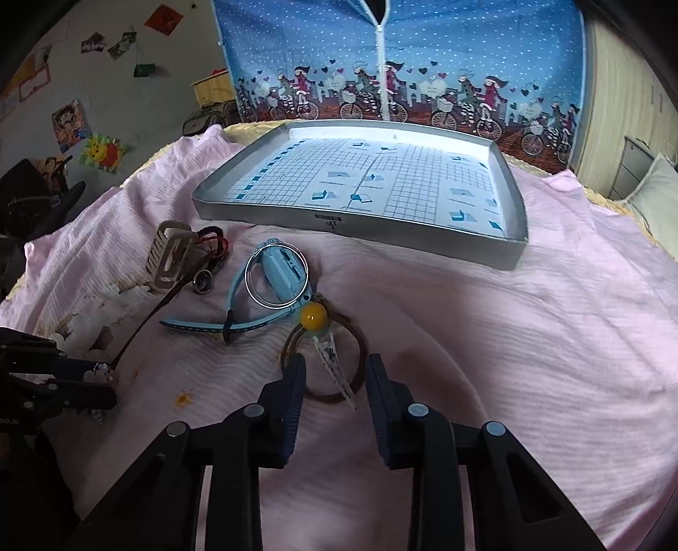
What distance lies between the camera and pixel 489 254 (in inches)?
6.98

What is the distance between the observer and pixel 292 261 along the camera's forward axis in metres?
0.18

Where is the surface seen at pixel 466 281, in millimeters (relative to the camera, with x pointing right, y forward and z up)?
(99, 178, 11)

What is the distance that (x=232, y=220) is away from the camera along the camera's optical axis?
0.830 feet

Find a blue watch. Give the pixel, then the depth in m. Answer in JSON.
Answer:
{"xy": [279, 276], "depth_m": 0.179}

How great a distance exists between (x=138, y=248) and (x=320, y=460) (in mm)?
298

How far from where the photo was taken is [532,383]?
0.395 ft

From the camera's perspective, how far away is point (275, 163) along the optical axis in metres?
0.34

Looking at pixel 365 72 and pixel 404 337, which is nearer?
pixel 404 337

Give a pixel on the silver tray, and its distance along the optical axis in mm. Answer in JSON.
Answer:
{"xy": [360, 223], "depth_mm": 202}

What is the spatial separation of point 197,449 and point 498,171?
1.232 feet

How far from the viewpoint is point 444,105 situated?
680 millimetres

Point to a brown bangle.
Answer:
(360, 360)

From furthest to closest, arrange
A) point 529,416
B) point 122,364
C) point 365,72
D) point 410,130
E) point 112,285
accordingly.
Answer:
point 365,72 → point 410,130 → point 112,285 → point 122,364 → point 529,416

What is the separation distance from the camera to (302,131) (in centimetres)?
38.3

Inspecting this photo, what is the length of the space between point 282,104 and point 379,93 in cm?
44.9

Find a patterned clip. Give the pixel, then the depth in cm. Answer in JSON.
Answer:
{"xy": [334, 364], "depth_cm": 15.1}

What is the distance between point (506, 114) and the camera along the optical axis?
1.944 ft

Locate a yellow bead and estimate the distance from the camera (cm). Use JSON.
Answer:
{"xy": [313, 316], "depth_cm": 16.4}

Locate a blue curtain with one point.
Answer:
(403, 63)

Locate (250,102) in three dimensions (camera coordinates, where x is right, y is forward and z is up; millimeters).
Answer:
(-410, 958, 934)

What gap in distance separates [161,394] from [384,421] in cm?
12.9

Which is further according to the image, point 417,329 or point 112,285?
point 112,285
